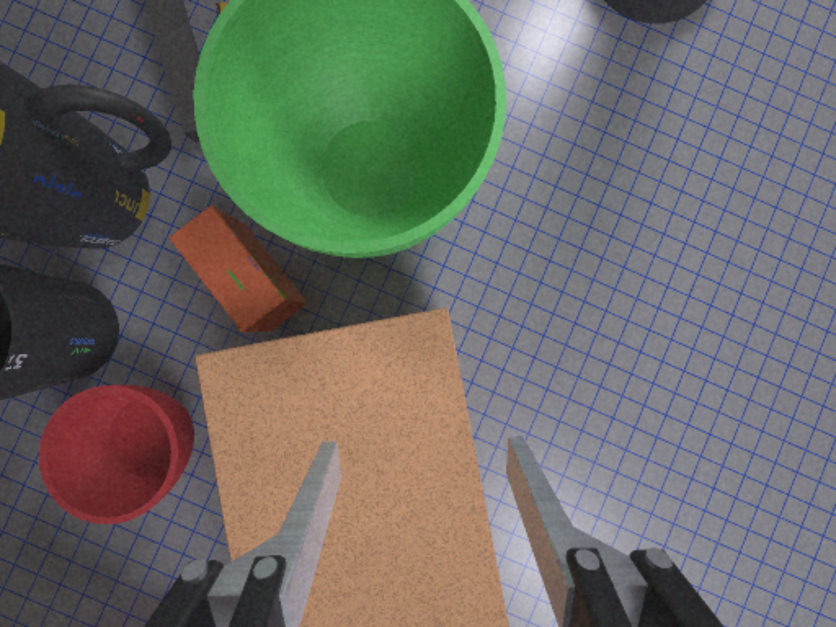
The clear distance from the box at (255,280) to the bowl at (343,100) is 2.0 cm.
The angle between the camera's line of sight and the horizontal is 88 degrees.
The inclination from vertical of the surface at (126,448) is 90 degrees.
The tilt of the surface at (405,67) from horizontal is 59 degrees.
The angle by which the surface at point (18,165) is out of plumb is 1 degree.
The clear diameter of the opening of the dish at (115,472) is 6.6 cm.
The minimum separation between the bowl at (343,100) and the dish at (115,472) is 11.4 cm.
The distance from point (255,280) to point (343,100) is 12.3 cm.
